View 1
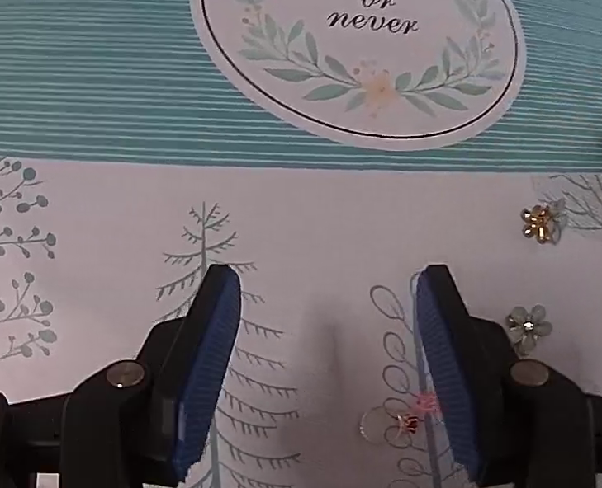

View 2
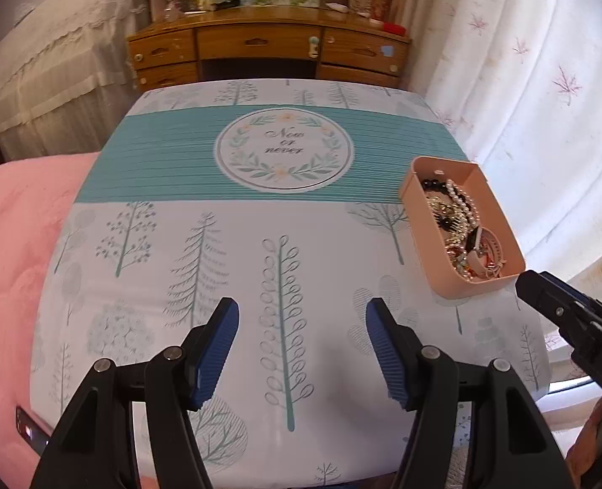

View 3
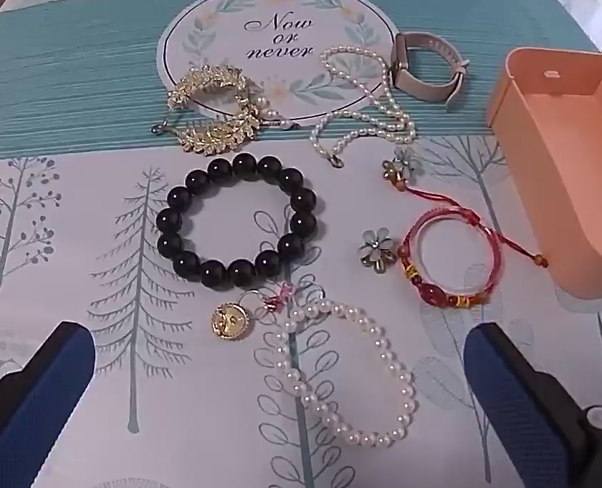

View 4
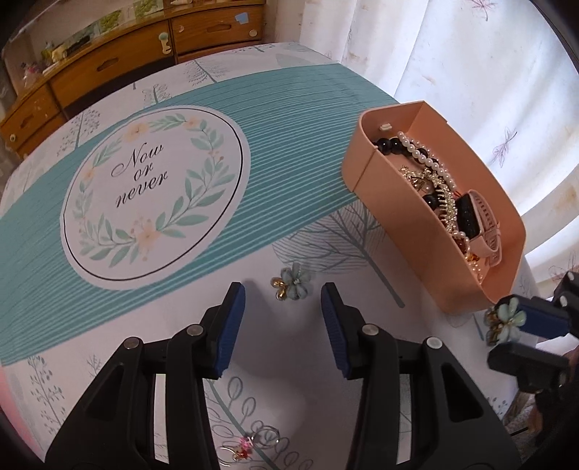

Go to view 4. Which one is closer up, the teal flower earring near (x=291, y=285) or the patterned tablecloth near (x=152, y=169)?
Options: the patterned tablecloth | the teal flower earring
the teal flower earring
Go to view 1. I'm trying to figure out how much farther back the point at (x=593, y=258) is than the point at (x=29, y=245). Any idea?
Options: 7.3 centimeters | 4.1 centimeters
4.1 centimeters
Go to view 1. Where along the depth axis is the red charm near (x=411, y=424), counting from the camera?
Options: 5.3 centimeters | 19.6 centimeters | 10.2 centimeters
19.6 centimeters
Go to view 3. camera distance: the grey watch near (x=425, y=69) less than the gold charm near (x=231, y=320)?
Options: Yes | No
No
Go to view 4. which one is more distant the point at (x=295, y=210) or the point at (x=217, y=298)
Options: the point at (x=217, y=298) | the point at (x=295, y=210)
the point at (x=295, y=210)
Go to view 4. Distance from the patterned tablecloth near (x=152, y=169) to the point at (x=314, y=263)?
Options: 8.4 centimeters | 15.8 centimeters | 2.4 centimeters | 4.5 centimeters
15.8 centimeters
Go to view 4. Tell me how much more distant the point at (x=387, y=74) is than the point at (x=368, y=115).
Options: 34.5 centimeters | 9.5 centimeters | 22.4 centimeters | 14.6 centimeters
22.4 centimeters
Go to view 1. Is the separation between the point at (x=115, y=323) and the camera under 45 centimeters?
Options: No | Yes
Yes
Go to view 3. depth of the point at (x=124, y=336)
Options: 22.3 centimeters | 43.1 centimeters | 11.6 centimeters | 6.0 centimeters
22.3 centimeters
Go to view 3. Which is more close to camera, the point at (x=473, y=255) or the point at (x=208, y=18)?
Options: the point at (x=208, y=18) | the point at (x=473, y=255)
the point at (x=473, y=255)
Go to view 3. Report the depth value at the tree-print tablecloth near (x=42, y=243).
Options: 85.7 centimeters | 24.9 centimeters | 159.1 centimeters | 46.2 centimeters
24.9 centimeters
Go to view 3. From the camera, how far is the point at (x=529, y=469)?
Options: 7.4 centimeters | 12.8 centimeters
7.4 centimeters
